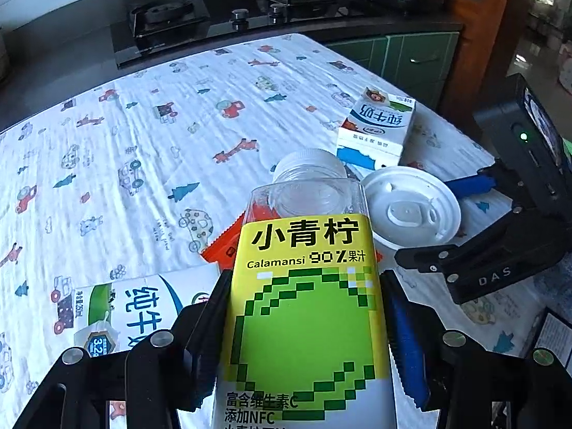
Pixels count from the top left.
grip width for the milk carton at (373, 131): 6.3 centimetres.
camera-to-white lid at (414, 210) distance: 28.3 centimetres.
